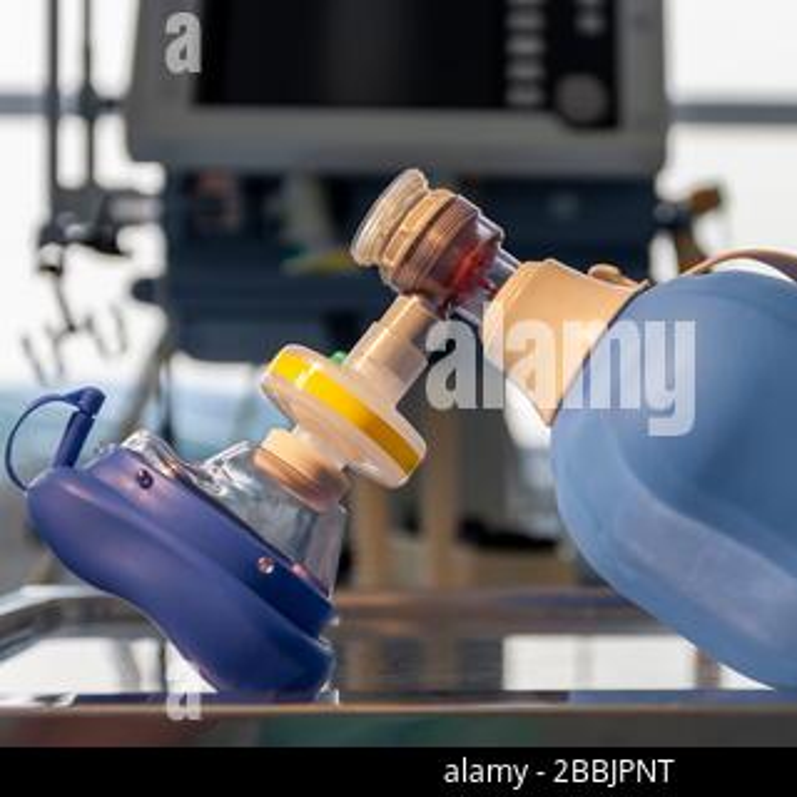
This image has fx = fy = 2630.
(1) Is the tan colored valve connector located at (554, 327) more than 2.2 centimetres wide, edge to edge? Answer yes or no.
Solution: Yes
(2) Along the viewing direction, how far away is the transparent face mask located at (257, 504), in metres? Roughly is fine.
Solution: Around 0.98 metres
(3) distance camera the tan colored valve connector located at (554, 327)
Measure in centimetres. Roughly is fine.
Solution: Around 96 centimetres
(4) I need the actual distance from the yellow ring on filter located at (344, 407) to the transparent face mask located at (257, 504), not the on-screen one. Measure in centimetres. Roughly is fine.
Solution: Around 5 centimetres
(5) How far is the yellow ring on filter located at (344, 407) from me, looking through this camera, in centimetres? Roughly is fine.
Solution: Around 96 centimetres
